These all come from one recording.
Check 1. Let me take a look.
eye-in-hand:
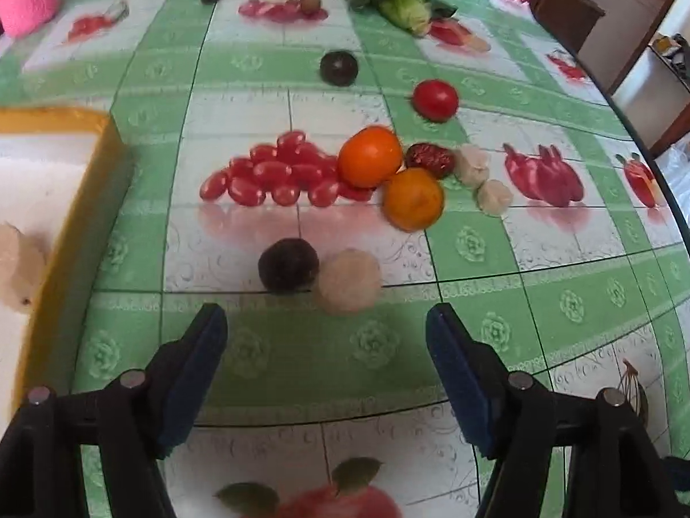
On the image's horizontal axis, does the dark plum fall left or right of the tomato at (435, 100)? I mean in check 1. left
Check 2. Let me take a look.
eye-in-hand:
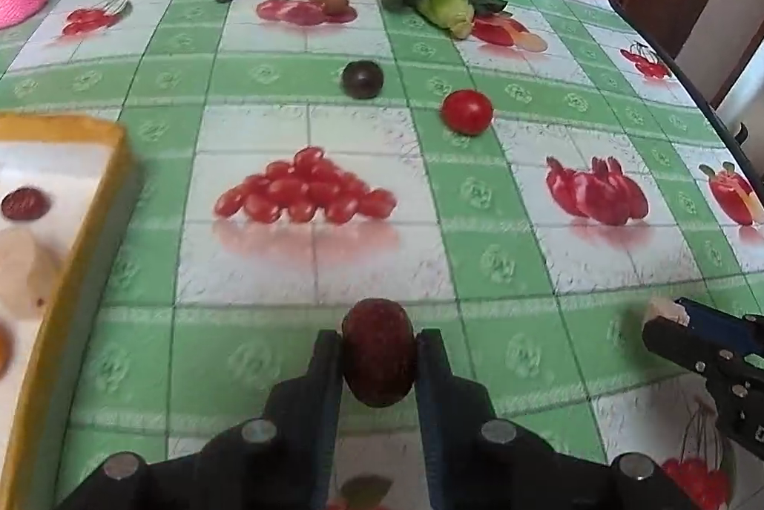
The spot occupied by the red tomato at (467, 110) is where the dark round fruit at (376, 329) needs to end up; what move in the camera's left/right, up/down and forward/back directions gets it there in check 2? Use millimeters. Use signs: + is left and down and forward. -57, -99, 155
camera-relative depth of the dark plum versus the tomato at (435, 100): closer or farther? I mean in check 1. closer
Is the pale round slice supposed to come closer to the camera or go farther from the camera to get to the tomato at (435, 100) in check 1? farther
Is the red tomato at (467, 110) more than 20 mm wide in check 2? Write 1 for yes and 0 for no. 1
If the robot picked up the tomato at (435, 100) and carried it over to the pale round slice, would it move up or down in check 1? down
